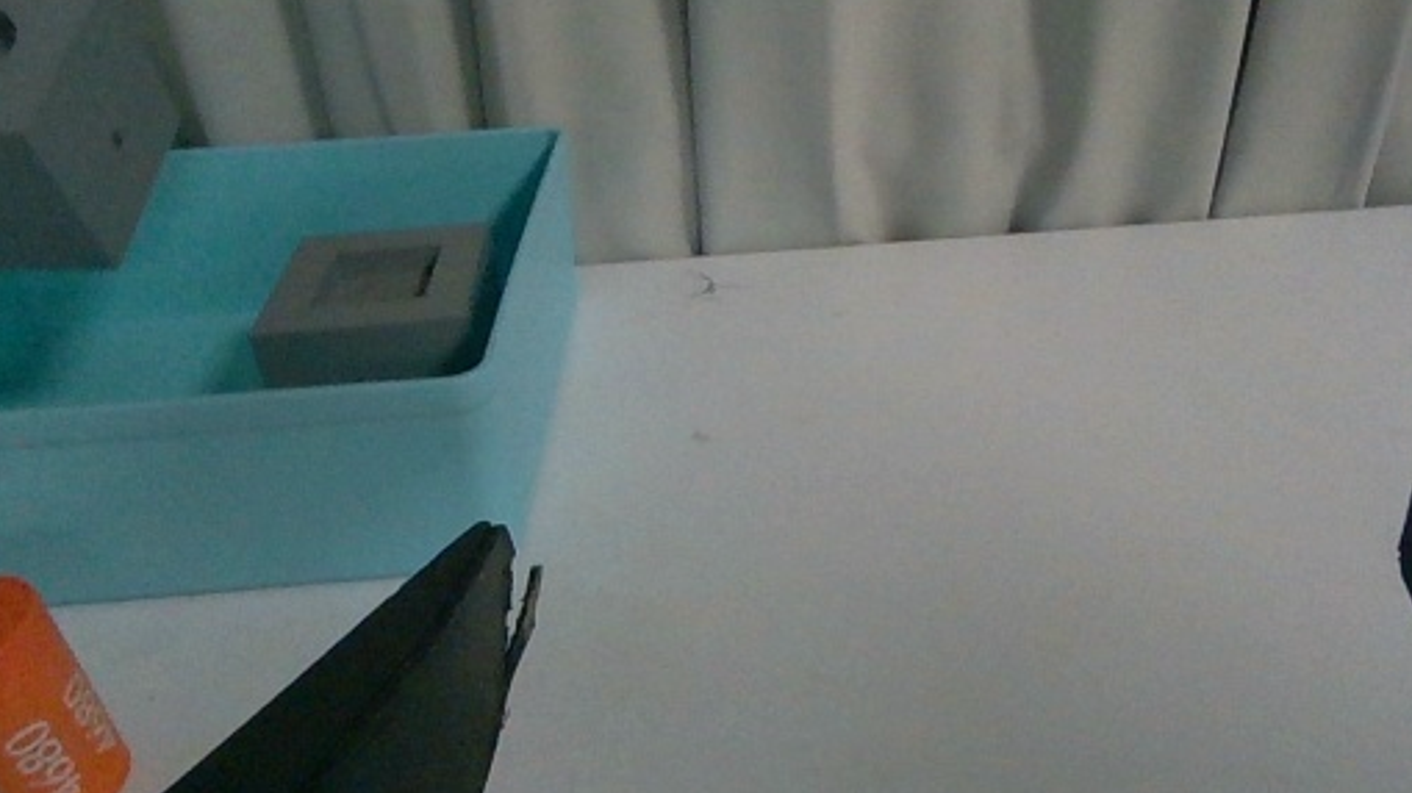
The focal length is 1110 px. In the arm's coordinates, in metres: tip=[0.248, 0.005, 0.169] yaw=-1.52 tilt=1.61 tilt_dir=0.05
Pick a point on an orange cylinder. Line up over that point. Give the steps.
Orange cylinder: pixel (18, 744)
Going straight down, the gripper lands: below the picture
Error right in the picture ~ -0.264 m
Error up in the picture ~ 0.157 m
Picture right, in the arm's axes = (cos(yaw), sin(yaw)) = (cos(-1.52), sin(-1.52)) = (0.051, -0.999)
Picture up, in the arm's axes = (-sin(yaw), cos(yaw)) = (0.999, 0.051)
Move = error right * picture right + error up * picture up = -0.264 * (0.051, -0.999) + 0.157 * (0.999, 0.051) = (0.143, 0.272) m
New position = tip + move = (0.248, 0.005) + (0.143, 0.272) = (0.391, 0.277) m
Length of the move = sqrt(0.143**2 + 0.272**2) = 0.307 m
Lined up already (within 0.02 m)? 0.307 >= 0.02, so no
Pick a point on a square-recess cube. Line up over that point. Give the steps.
Square-recess cube: pixel (375, 303)
Going straight down, the gripper lands: below the picture
Error right in the picture ~ -0.212 m
Error up in the picture ~ 0.349 m
Picture right, in the arm's axes = (cos(yaw), sin(yaw)) = (cos(-1.52), sin(-1.52)) = (0.051, -0.999)
Picture up, in the arm's axes = (-sin(yaw), cos(yaw)) = (0.999, 0.051)
Move = error right * picture right + error up * picture up = -0.212 * (0.051, -0.999) + 0.349 * (0.999, 0.051) = (0.338, 0.230) m
New position = tip + move = (0.248, 0.005) + (0.338, 0.230) = (0.586, 0.235) m
Length of the move = sqrt(0.338**2 + 0.230**2) = 0.409 m
Lined up already (within 0.02 m)? 0.409 >= 0.02, so no
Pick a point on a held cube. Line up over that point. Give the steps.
Held cube: pixel (34, 120)
Going straight down, the gripper lands: below the picture
Error right in the picture ~ -0.256 m
Error up in the picture ~ 0.247 m
Picture right, in the arm's axes = (cos(yaw), sin(yaw)) = (cos(-1.52), sin(-1.52)) = (0.051, -0.999)
Picture up, in the arm's axes = (-sin(yaw), cos(yaw)) = (0.999, 0.051)
Move = error right * picture right + error up * picture up = -0.256 * (0.051, -0.999) + 0.247 * (0.999, 0.051) = (0.234, 0.268) m
New position = tip + move = (0.248, 0.005) + (0.234, 0.268) = (0.482, 0.273) m
Length of the move = sqrt(0.234**2 + 0.268**2) = 0.356 m
Lined up already (within 0.02 m)? 0.356 >= 0.02, so no
